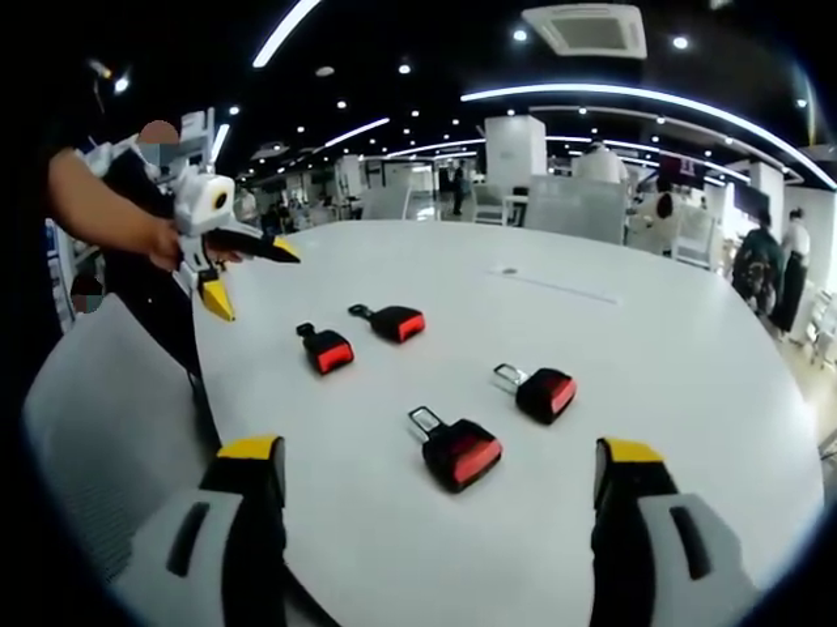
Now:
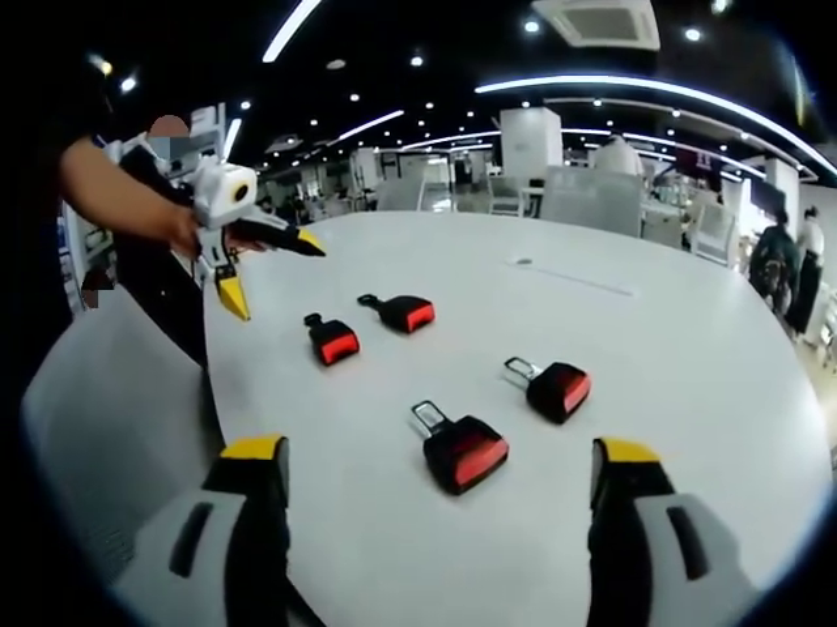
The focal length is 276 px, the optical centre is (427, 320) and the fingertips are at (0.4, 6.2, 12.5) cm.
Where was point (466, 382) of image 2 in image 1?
[457, 387]
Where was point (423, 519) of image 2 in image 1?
[424, 517]
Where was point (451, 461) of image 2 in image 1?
[449, 462]
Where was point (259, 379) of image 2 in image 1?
[256, 387]
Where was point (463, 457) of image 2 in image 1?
[460, 458]
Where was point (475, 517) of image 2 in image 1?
[472, 516]
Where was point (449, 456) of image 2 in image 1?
[446, 457]
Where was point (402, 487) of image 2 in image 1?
[400, 488]
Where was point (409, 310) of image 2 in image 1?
[401, 320]
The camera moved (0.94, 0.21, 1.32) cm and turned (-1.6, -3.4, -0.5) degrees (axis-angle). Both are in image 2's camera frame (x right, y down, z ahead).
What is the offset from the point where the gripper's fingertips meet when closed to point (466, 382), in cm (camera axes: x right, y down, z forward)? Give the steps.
Match in image 1: (457, 387)
Lens distortion: small
With the camera's turn undone = (457, 387) rotated by (1.6, 3.4, 0.5) degrees = (473, 380)
Shift in x = 473 - 466 = 7 px, too small to triangulate
Depth by eye ≈ 26.7 cm
Right of the camera ≈ 3.8 cm
Down from the camera ≈ 6.2 cm
Offset = (right, down, depth) - fingertips = (3.8, 6.2, 26.7) - (0.4, 6.2, 12.5) = (3.4, 0.0, 14.2) cm
Between the fingers? no
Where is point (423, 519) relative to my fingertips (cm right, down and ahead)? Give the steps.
Match in image 1: (424, 517)
Lens distortion: noticeable, but triangulation still works here
With the camera's turn undone = (424, 517) rotated by (1.6, 3.4, 0.5) degrees = (439, 506)
Shift in x = 439 - 423 = 16 px
Pixels from centre = 439 - 427 = 12 px
Depth = (focal length × move right - pixels from centre × move ahead) / shift = (276 × 0.94 - 12 × 1.32) / 16 = (259.44 - 15.84) / 16 = 243.6 / 16 = 15.2 cm
Right of the camera ≈ -0.3 cm
Down from the camera ≈ 13.6 cm
Offset = (right, down, depth) - fingertips = (-0.3, 13.6, 15.2) - (0.4, 6.2, 12.5) = (-0.7, 7.4, 2.7) cm
Between the fingers? no
